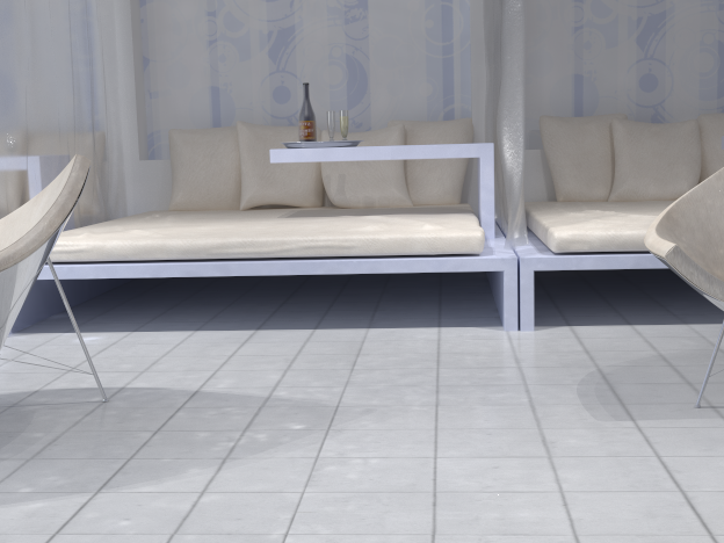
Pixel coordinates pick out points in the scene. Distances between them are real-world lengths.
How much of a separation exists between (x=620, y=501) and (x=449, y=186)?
3890 mm

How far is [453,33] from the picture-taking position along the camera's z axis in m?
6.18

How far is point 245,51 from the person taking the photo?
629 cm

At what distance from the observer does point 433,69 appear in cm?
622

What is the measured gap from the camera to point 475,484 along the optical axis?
90.9 inches

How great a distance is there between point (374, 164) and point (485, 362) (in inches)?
100

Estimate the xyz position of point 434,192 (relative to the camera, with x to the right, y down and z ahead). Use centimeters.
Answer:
(42, -46, 594)

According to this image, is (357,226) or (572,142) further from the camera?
(572,142)

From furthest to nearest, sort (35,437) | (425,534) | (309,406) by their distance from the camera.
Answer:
(309,406) > (35,437) > (425,534)

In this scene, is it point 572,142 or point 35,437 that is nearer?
point 35,437

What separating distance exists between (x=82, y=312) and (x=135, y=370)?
4.75ft

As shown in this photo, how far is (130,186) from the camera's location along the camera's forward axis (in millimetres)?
6246

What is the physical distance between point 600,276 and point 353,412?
120 inches

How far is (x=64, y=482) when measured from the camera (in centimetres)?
241

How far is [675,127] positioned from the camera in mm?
5859

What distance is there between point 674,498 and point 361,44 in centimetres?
450

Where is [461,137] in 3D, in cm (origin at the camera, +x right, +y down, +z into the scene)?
(58, -78, 598)

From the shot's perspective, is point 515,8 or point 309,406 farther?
point 515,8

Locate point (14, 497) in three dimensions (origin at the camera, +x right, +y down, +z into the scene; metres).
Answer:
(-0.78, 0.51, 2.31)

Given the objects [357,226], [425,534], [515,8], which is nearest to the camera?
[425,534]

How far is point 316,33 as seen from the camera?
6240mm

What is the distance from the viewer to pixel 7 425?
9.62ft

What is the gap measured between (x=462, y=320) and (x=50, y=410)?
75.3 inches
